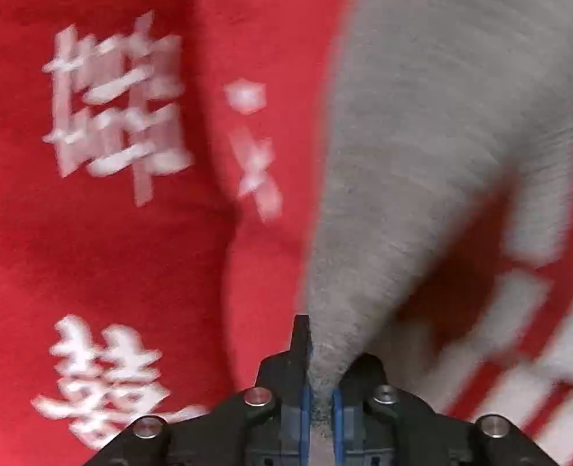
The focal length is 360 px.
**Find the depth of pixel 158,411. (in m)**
Estimated at 0.34 meters.

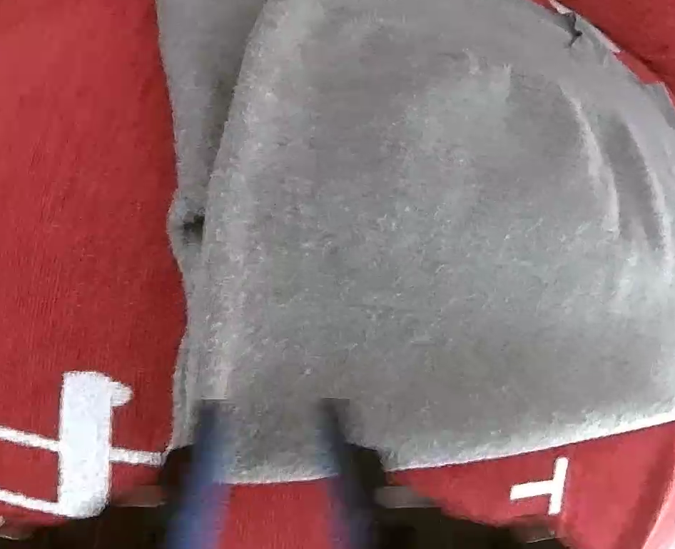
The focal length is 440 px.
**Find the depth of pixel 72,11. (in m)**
Estimated at 0.17 meters.

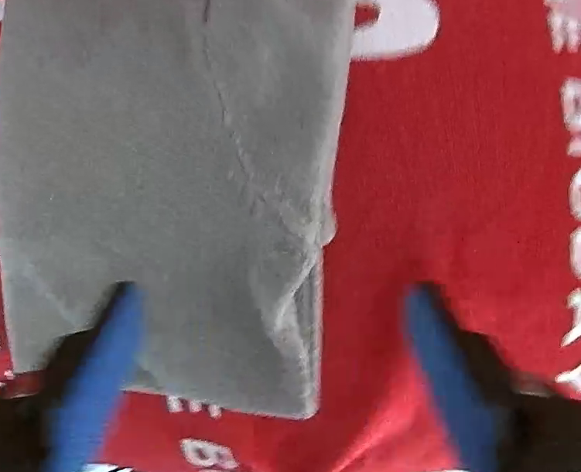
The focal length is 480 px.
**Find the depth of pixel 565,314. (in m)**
Estimated at 0.28 meters.

